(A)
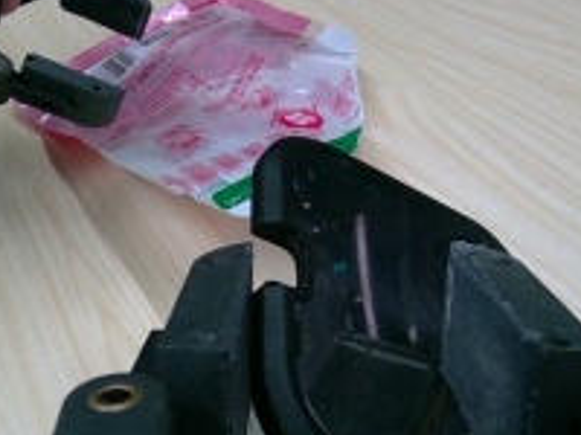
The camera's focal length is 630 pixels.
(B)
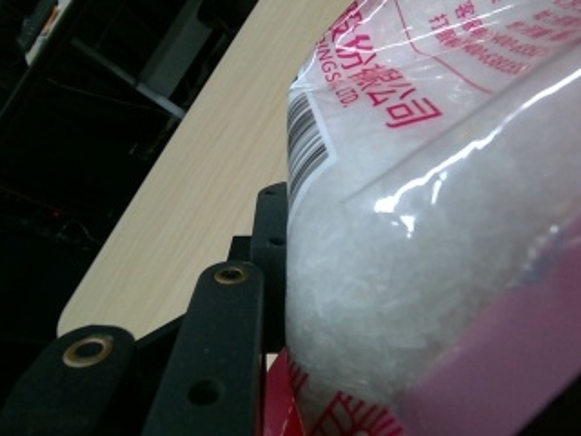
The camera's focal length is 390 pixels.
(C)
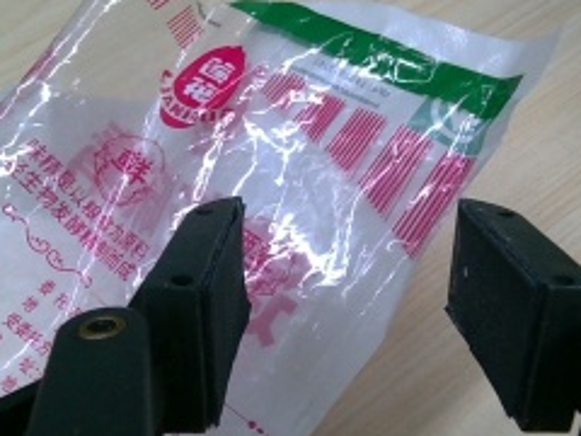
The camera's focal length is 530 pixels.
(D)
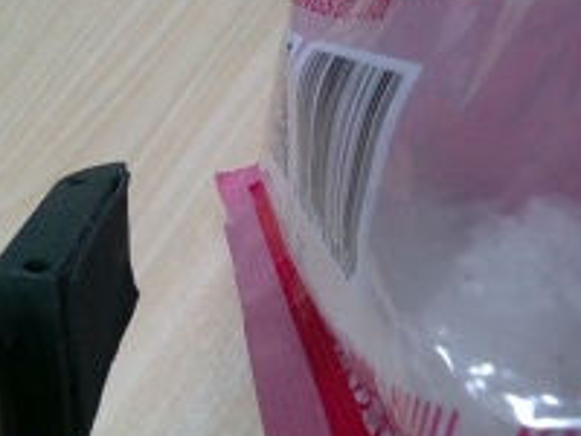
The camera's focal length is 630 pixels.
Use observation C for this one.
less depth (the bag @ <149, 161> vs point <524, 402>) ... point <524, 402>
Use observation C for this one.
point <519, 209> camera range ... 168 mm
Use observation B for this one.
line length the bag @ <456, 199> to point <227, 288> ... 44 mm
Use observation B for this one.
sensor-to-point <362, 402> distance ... 66 mm
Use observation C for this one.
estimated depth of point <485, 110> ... 120 mm
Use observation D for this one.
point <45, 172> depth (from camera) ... 236 mm
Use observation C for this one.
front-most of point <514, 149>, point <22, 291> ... point <22, 291>
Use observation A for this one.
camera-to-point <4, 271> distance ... 296 mm
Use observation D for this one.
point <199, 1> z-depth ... 251 mm
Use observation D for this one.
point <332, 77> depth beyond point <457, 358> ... 30 mm
